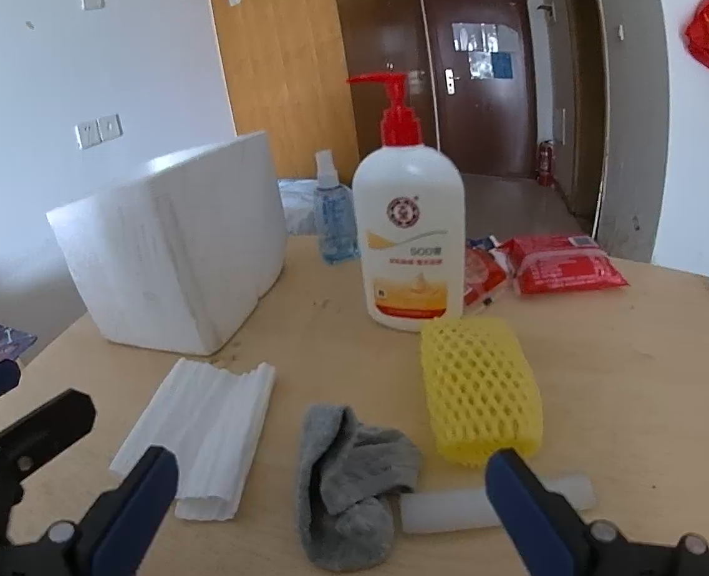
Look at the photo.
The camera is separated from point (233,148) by 31.5 centimeters.
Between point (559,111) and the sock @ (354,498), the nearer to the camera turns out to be the sock @ (354,498).
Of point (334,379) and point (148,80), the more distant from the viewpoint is point (148,80).
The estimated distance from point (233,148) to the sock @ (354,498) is 29.4 centimeters.
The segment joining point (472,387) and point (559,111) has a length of 361.0 centimeters.
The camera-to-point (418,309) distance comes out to 29.2 centimeters.
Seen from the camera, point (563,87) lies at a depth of 253.3 centimeters.
